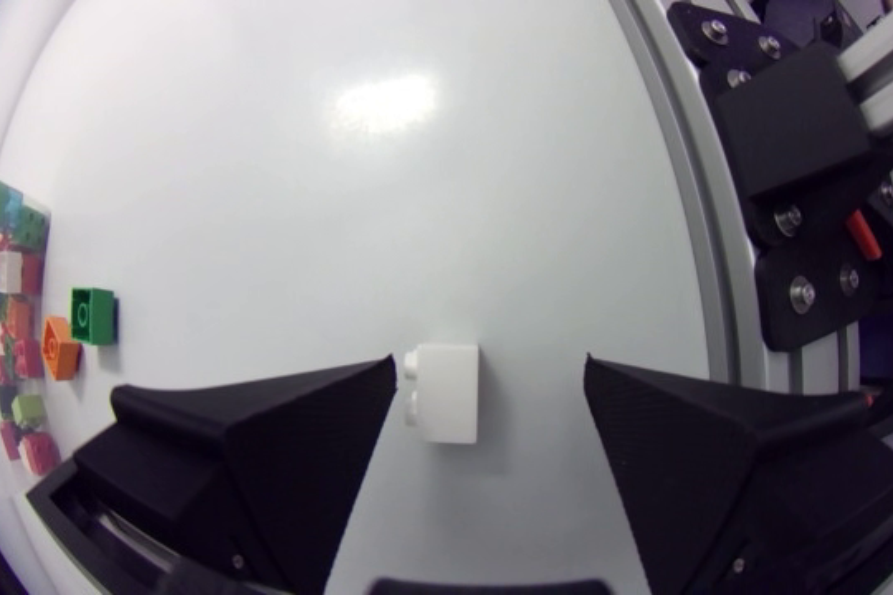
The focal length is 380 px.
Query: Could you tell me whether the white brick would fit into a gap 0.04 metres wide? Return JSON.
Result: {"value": true}
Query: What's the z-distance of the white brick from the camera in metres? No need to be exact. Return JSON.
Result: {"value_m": 0.11}
